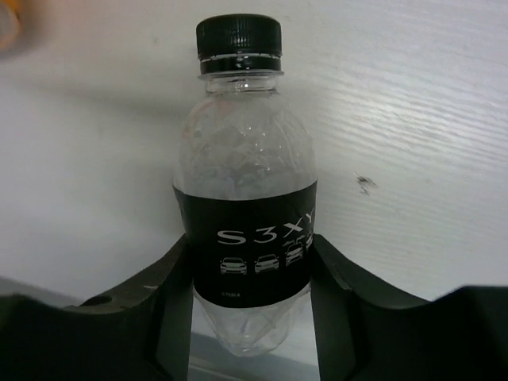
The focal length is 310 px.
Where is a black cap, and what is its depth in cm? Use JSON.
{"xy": [255, 35], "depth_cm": 10.6}
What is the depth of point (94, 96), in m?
0.17
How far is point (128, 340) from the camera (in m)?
0.07
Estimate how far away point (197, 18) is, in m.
0.15
